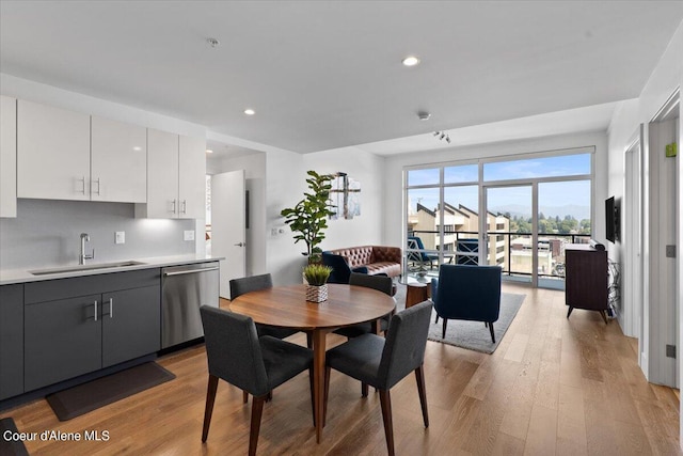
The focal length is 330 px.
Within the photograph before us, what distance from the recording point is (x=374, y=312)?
6.97ft

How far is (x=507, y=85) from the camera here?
9.15 feet

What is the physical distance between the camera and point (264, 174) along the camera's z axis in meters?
5.03

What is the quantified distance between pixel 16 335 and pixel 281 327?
6.36ft

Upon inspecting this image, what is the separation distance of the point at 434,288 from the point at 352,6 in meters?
2.99

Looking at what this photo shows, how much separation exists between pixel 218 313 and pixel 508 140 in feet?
21.1

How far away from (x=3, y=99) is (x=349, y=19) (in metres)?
2.51

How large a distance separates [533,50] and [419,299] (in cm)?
280

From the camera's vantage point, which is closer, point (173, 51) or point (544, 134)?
point (173, 51)

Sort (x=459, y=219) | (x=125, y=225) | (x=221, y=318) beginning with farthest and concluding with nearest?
1. (x=459, y=219)
2. (x=125, y=225)
3. (x=221, y=318)

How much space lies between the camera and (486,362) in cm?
303

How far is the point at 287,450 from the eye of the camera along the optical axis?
74.2 inches

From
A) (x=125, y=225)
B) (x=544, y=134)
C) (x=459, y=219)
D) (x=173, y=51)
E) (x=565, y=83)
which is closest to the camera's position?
(x=173, y=51)

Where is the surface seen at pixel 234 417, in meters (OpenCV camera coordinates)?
(-0.72, 1.27, 2.22)

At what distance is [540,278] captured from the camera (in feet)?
21.0

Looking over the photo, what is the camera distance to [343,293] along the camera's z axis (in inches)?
106

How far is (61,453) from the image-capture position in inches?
74.0

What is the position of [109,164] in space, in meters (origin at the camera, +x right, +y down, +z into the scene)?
(-2.06, -0.56, 2.93)

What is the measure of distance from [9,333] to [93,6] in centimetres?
216

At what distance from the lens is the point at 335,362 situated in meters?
2.04

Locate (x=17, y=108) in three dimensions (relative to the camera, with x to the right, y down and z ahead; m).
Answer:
(-2.37, -0.88, 2.42)

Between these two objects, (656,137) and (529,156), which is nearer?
(656,137)

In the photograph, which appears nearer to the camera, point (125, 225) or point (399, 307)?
point (125, 225)
